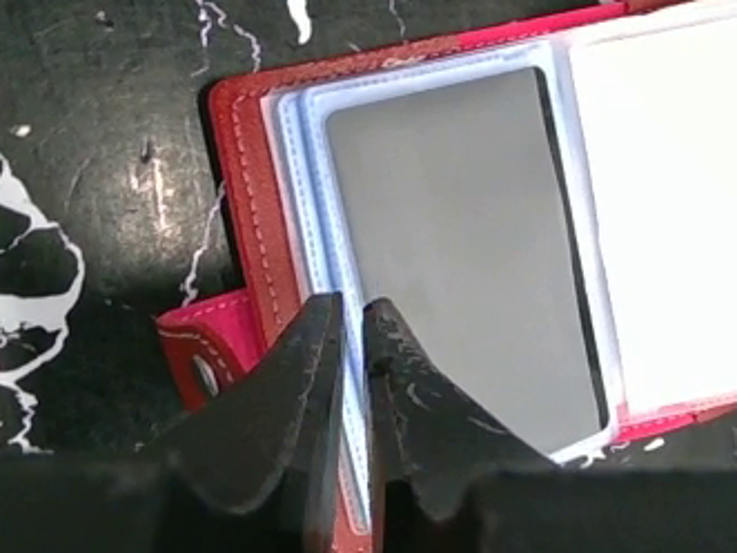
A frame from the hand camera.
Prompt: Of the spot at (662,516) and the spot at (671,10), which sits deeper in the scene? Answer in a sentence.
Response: Ranking the spot at (662,516) and the spot at (671,10) by depth, the farther comes out as the spot at (671,10).

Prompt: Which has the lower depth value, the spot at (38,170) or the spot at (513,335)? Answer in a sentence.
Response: The nearer to the camera, of the spot at (38,170) and the spot at (513,335), is the spot at (38,170).

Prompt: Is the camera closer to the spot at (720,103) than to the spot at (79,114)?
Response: No

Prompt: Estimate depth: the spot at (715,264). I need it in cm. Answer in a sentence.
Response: The z-distance from the camera to the spot at (715,264) is 20.1 centimeters.

